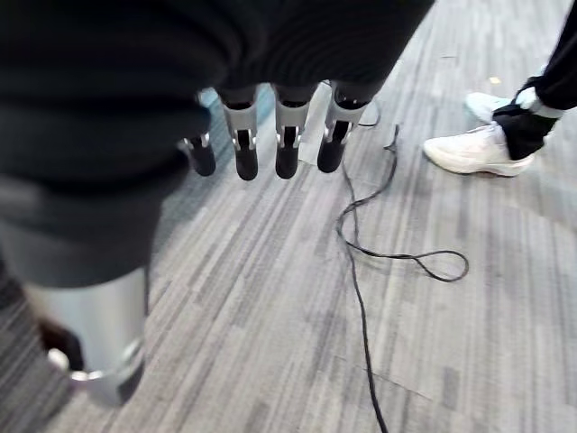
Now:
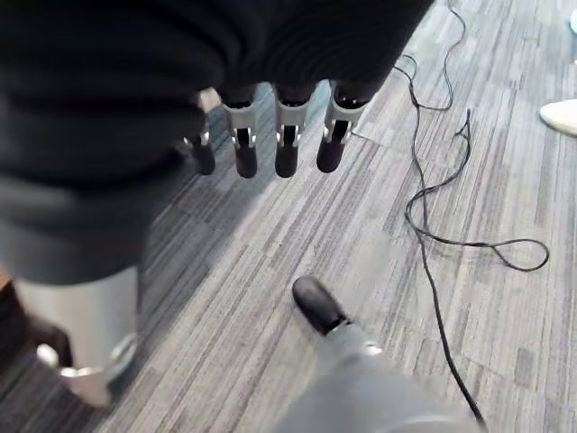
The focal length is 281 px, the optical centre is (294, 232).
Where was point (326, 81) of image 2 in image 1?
on the gripper
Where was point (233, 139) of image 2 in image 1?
on the gripper
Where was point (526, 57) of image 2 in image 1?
on the gripper
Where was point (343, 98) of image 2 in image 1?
on the gripper
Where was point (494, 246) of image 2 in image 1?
on the gripper
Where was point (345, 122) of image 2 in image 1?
on the gripper
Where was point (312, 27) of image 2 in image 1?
on the gripper
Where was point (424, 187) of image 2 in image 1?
on the gripper
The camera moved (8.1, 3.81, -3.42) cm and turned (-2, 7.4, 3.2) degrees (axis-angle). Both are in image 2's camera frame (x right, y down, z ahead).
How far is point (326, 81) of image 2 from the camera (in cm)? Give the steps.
In image 1: it moves with the camera, so can't triangulate
Depth ≈ 8.0 cm
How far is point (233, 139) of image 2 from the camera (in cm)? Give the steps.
In image 1: it moves with the camera, so can't triangulate
Depth ≈ 15.0 cm
